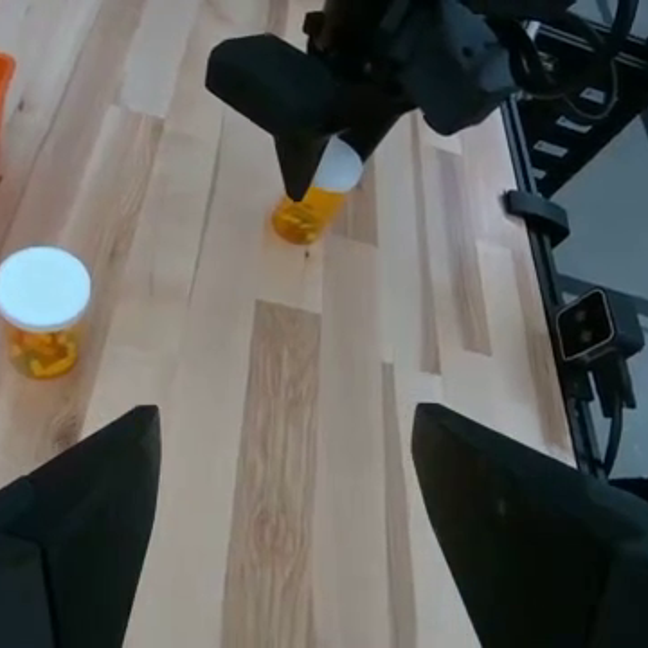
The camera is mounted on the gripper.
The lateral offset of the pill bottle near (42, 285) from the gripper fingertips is 10cm left.
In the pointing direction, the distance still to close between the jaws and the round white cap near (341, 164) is 29cm.
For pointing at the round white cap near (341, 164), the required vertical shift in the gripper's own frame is up.
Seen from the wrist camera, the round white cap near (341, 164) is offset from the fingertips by 5cm right.
